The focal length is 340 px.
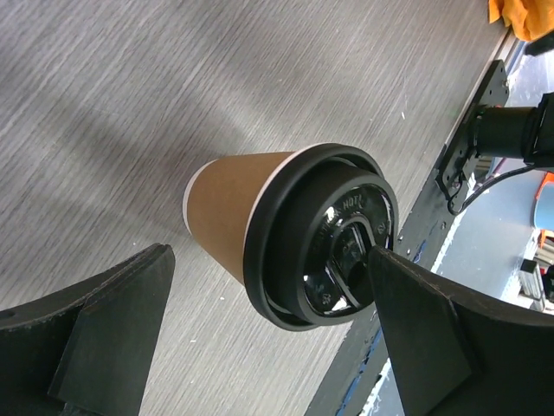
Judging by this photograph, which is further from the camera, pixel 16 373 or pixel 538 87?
pixel 538 87

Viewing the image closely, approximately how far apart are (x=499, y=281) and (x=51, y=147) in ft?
2.53

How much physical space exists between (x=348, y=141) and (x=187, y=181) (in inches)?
6.05

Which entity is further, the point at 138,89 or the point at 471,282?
the point at 471,282

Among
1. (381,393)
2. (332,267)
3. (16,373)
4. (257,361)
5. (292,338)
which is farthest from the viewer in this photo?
(381,393)

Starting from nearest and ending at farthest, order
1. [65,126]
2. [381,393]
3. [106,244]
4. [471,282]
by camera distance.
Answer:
[65,126] < [106,244] < [381,393] < [471,282]

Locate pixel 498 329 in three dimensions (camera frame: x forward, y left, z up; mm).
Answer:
(64, -42, -23)

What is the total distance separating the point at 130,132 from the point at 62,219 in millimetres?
57

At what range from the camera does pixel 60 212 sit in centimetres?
16.9

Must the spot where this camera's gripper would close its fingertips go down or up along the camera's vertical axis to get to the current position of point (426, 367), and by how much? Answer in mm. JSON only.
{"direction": "down", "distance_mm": 26}

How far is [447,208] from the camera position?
1.446 feet

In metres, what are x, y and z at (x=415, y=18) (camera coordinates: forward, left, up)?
(0.326, -0.134, 0.185)

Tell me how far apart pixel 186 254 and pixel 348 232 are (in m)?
0.12

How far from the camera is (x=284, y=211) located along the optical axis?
0.13 m

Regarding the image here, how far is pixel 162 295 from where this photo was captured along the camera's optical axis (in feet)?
0.44

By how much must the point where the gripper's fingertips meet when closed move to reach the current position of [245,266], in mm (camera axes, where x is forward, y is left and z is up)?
(-15, 9, -4)

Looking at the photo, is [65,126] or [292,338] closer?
[65,126]

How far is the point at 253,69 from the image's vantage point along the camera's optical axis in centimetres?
22.4

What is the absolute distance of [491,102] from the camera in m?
0.45

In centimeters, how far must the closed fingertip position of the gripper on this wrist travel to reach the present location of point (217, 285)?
10.6

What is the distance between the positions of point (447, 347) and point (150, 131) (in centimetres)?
17.4

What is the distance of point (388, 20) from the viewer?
0.30 m

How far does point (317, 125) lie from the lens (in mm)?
271

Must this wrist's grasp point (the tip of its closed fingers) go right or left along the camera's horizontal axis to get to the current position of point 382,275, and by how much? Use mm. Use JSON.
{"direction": "right", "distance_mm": 44}

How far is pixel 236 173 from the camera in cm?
16.2

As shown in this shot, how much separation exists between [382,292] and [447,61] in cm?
35.3

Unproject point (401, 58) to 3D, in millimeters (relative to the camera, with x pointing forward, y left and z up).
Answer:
(323, -118, 145)
